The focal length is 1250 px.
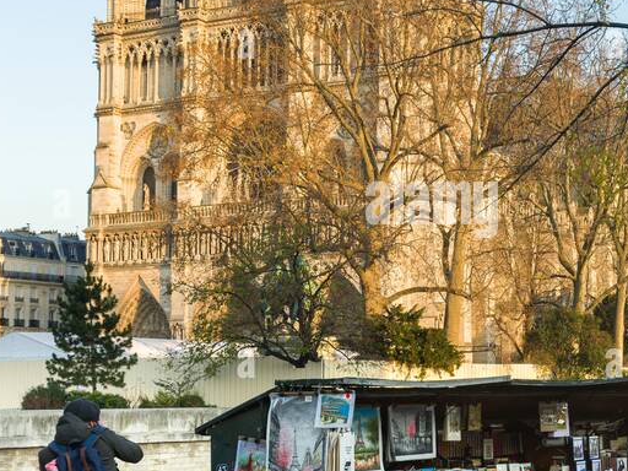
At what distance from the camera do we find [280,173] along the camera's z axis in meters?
36.7

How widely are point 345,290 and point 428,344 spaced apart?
6.48 metres

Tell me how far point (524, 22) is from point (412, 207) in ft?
27.0

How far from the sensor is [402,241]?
131ft

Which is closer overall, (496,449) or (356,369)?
(496,449)

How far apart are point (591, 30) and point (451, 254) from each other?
23.2 meters

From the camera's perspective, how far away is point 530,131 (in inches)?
1351

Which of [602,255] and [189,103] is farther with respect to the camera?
[602,255]

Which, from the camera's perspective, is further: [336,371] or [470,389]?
[336,371]

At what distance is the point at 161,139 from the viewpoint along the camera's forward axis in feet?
184

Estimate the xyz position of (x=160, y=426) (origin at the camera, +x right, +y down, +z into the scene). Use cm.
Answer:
(-318, 397, 2643)

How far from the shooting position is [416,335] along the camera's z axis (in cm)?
3387

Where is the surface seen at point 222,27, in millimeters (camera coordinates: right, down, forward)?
(-5603, -12952, 79295)

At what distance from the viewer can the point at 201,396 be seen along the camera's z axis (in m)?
35.7

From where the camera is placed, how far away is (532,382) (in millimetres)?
12699

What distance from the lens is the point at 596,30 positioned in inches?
665

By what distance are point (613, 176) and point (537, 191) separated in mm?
5300

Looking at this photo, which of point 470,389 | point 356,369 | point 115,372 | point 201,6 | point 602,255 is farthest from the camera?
point 201,6

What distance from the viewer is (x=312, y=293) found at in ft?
113

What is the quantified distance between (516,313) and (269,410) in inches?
1294

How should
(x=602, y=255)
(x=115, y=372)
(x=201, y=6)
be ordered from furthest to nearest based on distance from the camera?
(x=201, y=6), (x=602, y=255), (x=115, y=372)

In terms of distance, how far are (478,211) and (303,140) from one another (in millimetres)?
6121

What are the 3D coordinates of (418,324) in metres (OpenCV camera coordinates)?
(3.08, 2.60, 36.48)
